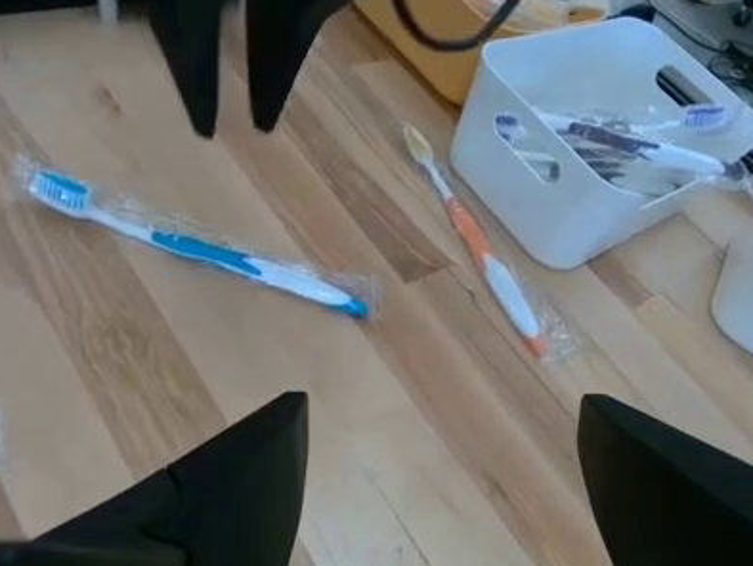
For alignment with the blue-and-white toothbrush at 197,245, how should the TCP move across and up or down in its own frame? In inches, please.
left by 4.4 inches, down by 1.1 inches
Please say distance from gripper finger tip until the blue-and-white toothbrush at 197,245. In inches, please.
about 9.9 inches
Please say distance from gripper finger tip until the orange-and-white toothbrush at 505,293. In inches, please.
about 10.8 inches
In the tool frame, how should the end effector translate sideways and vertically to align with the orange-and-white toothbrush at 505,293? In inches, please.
right by 2.4 inches, down by 2.6 inches
